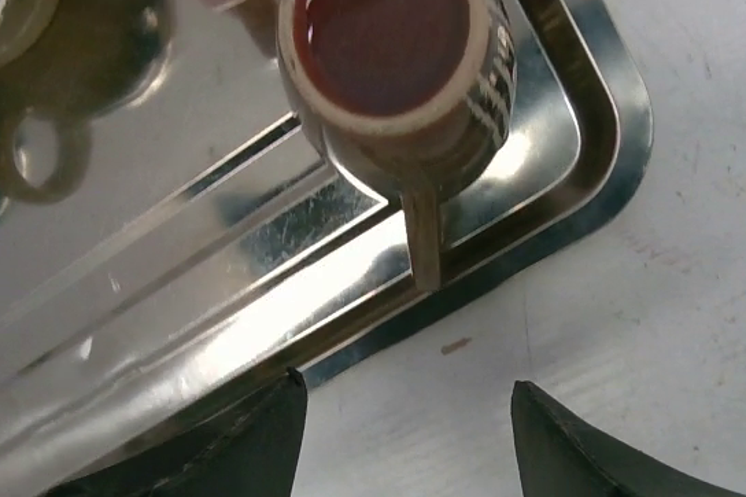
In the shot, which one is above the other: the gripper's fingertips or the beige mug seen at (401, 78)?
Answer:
The beige mug seen at (401, 78).
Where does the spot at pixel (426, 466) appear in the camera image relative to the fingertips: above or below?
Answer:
Below.
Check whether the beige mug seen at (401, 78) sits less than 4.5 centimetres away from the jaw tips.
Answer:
No.
